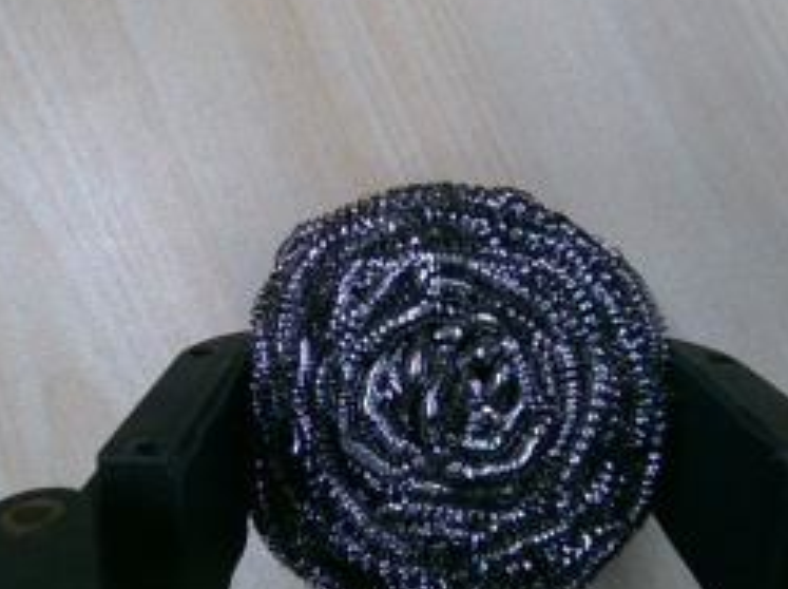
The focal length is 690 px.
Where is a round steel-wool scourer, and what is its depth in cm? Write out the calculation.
Location: (460, 346)
Endpoints: (254, 406), (666, 406)
Apparent size = 666 - 254 = 412 px
Actual size ≈ 4.5 cm
Depth = focal length * actual size / apparent size = 690 * 4.5 / 412 = 7.5 cm
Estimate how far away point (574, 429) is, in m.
0.072
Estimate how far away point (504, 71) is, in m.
0.123
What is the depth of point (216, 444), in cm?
7.4
